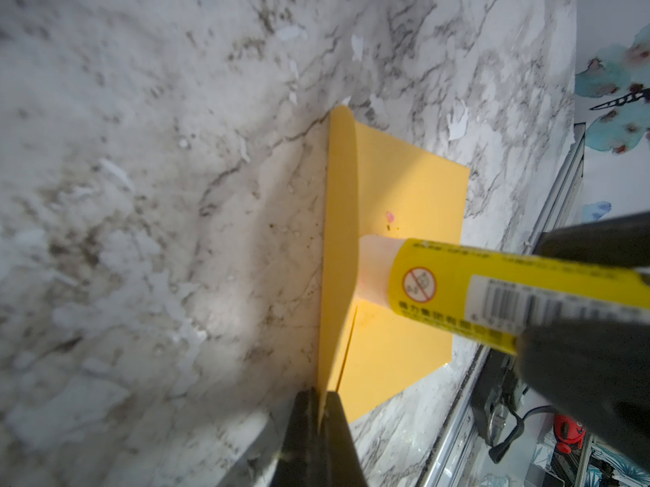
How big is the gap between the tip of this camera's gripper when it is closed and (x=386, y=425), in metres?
0.067

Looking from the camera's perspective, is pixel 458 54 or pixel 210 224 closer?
pixel 210 224

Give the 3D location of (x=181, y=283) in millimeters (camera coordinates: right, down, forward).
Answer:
(-35, 9, 65)

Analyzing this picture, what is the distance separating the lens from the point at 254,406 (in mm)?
84

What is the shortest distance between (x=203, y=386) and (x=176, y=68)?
0.074 meters

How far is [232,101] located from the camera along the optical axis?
0.069 m

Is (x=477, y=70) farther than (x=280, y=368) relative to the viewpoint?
Yes

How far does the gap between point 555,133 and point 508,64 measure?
7.46 inches

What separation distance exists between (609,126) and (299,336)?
518mm

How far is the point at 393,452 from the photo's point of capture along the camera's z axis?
0.147 m

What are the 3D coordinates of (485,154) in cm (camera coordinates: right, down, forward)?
(10.8, -5.6, 19.2)

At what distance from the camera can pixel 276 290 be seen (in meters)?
0.085

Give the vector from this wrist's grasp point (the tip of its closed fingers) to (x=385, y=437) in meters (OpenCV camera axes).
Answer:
(0.035, 0.041, 0.045)

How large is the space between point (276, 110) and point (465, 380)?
0.218 m

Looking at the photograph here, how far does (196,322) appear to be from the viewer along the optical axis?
2.70 inches

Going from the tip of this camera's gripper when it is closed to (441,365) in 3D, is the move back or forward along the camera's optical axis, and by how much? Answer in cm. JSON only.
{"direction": "forward", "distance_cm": 7.5}

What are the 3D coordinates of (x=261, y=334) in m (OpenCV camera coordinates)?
(-0.020, 0.026, 0.083)

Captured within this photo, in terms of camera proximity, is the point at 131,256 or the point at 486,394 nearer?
the point at 131,256

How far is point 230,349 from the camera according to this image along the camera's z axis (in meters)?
0.076

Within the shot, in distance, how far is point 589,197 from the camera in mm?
464

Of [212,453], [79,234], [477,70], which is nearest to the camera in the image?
[79,234]

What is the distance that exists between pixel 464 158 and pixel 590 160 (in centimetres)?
40.9

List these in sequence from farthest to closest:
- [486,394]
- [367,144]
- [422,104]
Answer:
[486,394] > [422,104] > [367,144]

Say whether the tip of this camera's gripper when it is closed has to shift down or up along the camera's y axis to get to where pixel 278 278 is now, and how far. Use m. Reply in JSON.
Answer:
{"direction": "up", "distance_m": 0.042}

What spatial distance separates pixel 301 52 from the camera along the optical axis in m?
0.082

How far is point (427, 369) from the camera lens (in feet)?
0.519

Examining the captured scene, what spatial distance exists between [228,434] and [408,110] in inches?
5.29
